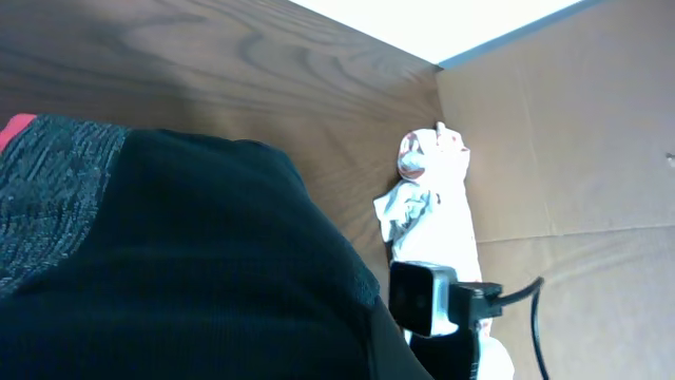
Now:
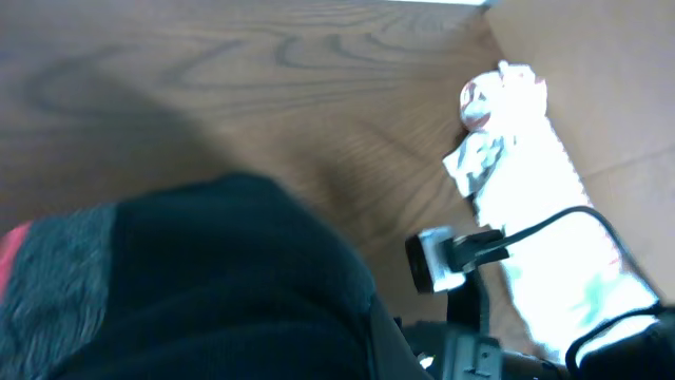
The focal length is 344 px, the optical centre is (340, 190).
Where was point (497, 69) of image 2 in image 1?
[435, 127]
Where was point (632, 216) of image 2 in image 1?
[508, 286]
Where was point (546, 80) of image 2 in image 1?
[471, 152]
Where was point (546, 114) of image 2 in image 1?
[464, 180]
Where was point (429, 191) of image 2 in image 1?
[355, 229]
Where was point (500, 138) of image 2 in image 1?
[427, 194]
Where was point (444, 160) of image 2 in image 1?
[374, 202]
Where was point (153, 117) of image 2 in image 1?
[70, 71]
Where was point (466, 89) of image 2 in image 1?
[407, 138]
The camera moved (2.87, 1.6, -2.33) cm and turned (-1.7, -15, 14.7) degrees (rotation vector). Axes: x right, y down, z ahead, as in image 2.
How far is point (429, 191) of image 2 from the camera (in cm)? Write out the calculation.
Match in image 1: (355, 229)
Lens distortion: small
With the camera's turn undone = (355, 229) rotated by (1.7, 15, -14.7) degrees = (456, 203)
Disparity in x = 456 − 429 = 27 px
Pixels from centre = 456 − 340 = 116 px
Depth = (focal length × move right − pixels from centre × move ahead) ÷ disparity = (344 × 2.87 − 116 × (-2.33)) ÷ 27 = (987.28 − (-270.28)) ÷ 27 = 1257.56 ÷ 27 = 46.6 cm
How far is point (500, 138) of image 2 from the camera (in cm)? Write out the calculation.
Match in image 1: (427, 194)
Lens distortion: small
With the camera's turn undone = (427, 194) rotated by (1.7, 15, -14.7) degrees = (528, 147)
Disparity in x = 528 − 500 = 28 px
Pixels from centre = 528 − 340 = 188 px
Depth = (focal length × move right − pixels from centre × move ahead) ÷ disparity = (344 × 2.87 − 188 × (-2.33)) ÷ 28 = (987.28 − (-438.04)) ÷ 28 = 1425.32 ÷ 28 = 50.9 cm
